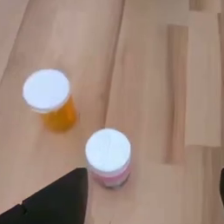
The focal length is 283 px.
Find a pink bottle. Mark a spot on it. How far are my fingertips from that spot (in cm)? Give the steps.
Where the fingertips would meet: pixel (159, 178), depth ~ 10.9 cm
Pink bottle: pixel (109, 156), depth ~ 23.4 cm
Ahead = object depth - fingertip depth = 23.4 - 10.9 = 12.5 cm
Right of the fingertips ~ -2.8 cm
Down from the fingertips ~ 0.2 cm
Total distance = sqrt(ahead**2 + right**2 + down**2) = sqrt(12.5**2 + (-2.8)**2 + 0.2**2) = 12.8 cm
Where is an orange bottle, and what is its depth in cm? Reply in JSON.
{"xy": [48, 97], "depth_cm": 26.9}
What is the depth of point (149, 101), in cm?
34.5
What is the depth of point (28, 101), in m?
0.267
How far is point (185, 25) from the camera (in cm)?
39.4
